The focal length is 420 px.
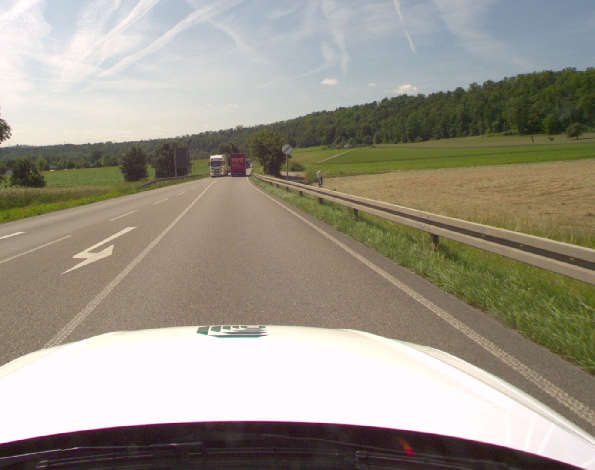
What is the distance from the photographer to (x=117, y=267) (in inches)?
247

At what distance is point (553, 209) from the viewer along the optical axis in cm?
2974

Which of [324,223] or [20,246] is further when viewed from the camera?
[324,223]

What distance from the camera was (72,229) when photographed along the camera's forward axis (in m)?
10.5

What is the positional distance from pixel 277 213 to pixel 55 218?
7.69m

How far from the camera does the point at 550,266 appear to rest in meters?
4.60

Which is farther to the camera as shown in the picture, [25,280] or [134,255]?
[134,255]

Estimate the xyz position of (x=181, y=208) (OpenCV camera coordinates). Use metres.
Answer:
(-4.41, -0.95, 15.42)

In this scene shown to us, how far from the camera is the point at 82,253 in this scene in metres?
7.29

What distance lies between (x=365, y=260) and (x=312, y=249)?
109 centimetres

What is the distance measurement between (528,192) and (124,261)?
1815 inches

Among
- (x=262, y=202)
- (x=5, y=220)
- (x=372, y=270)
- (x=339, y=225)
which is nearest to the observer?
(x=372, y=270)

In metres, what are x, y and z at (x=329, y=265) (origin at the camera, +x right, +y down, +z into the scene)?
(0.42, 0.42, 6.67)

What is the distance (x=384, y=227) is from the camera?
32.0 ft

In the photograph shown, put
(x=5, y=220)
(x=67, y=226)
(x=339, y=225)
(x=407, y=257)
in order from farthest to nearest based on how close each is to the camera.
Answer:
(x=5, y=220)
(x=67, y=226)
(x=339, y=225)
(x=407, y=257)

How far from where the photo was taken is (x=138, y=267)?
6246 mm

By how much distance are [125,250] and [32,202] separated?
49.0 feet

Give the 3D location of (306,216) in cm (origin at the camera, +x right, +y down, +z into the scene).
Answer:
(18, -57, 1284)

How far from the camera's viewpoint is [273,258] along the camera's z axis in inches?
280

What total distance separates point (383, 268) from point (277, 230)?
4.02 m

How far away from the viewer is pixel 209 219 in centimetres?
1223

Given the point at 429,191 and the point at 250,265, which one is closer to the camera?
the point at 250,265

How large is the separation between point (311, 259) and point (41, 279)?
13.3 feet
